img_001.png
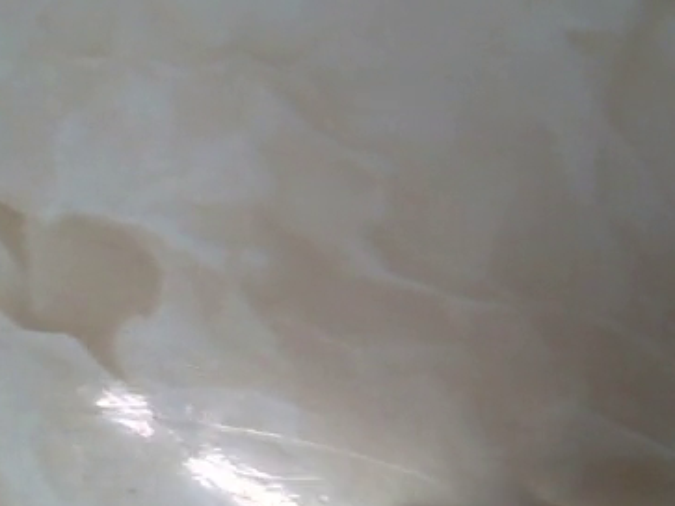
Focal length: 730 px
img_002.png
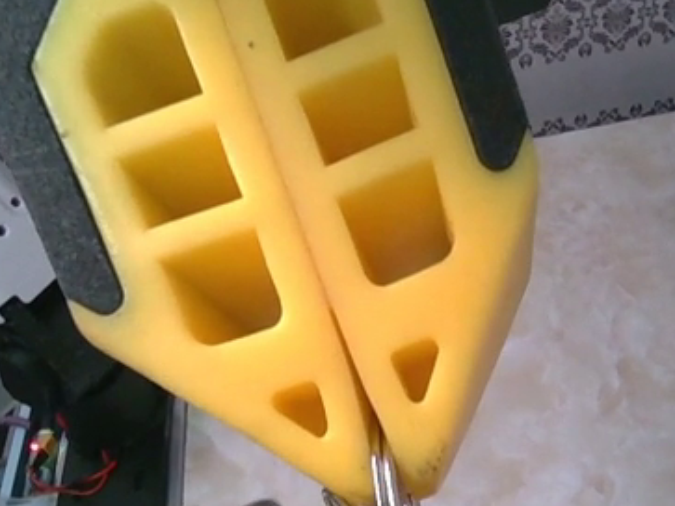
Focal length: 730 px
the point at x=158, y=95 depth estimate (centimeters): 8.6
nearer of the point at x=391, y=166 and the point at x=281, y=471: point at x=391, y=166
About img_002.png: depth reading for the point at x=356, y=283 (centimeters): 7.6
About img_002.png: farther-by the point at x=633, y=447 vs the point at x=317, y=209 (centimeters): 36.0
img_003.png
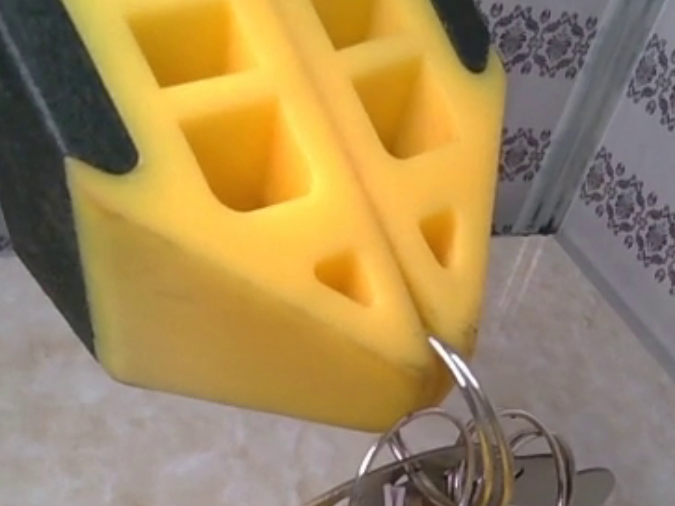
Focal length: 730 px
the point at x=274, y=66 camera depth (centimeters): 7.6
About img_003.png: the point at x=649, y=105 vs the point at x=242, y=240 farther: point at x=649, y=105
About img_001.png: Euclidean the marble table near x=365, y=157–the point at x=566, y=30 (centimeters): 3.6
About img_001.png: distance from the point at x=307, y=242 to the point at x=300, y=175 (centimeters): 1.1
